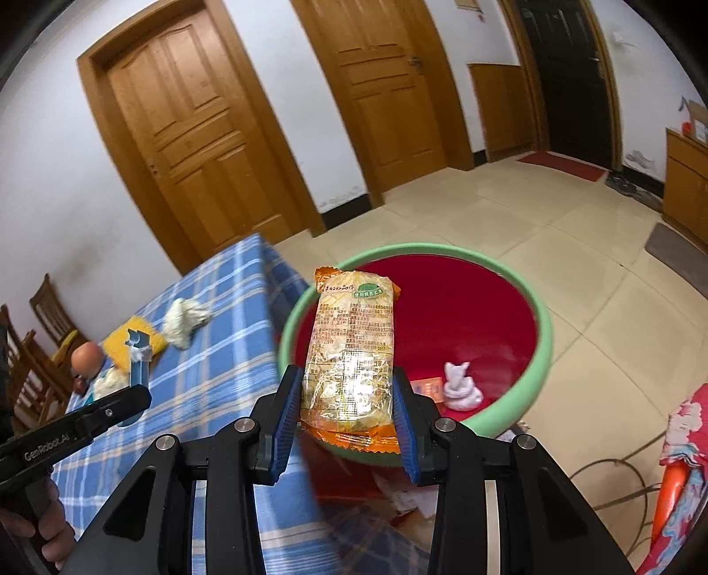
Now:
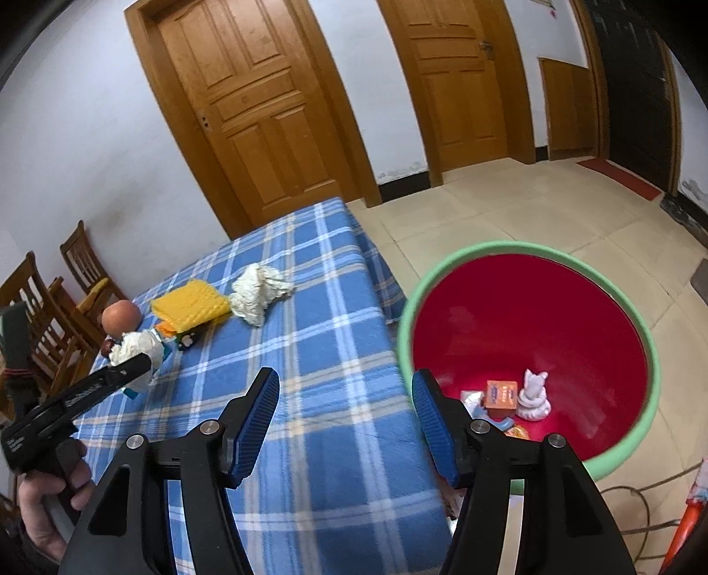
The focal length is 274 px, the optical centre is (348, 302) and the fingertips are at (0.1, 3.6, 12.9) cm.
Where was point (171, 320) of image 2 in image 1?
[115, 351]
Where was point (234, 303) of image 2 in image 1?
[165, 331]
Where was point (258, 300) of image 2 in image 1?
[182, 327]
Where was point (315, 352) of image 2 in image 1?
[220, 361]
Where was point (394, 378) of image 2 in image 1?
[271, 372]
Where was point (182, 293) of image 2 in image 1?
[123, 329]
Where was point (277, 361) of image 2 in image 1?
[194, 373]
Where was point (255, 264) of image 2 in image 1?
[181, 299]
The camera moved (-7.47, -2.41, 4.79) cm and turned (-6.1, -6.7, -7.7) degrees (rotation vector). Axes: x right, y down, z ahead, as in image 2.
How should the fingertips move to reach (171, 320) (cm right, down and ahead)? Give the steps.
In image 1: (115, 351)
Lens distortion: too large to triangulate
Depth by eye ≈ 24.0 cm
Right of the camera ≈ -18.2 cm
Down from the camera ≈ 1.8 cm
From the fingertips = (right, down, depth) - fingertips = (-18.2, 1.8, 24.0) - (0.1, 3.6, 12.9) = (-18.3, -1.8, 11.1) cm
Would the fingertips close on that exact spot? no
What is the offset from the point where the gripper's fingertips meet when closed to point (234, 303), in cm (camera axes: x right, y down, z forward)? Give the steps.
In image 1: (165, 331)
Lens distortion: too large to triangulate
Depth by eye ≈ 25.2 cm
Right of the camera ≈ -11.1 cm
Down from the camera ≈ 0.1 cm
From the fingertips = (right, down, depth) - fingertips = (-11.1, 0.1, 25.2) - (0.1, 3.6, 12.9) = (-11.2, -3.5, 12.3) cm
Would the fingertips close on that exact spot? no
